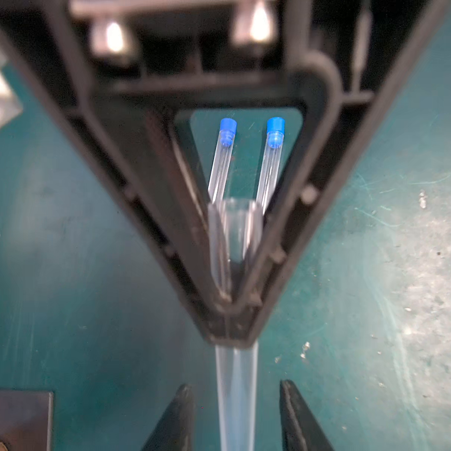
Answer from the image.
The blue stopper seen at <228, 127> is at a depth of 23.1 cm.
For the arm to point straight at the blue stopper seen at <228, 127>, its up/down shift in the gripper's own frame is 7.3 cm up.
The arm's lateral step to align the jaws with the blue stopper seen at <228, 127> is 0.6 cm left.
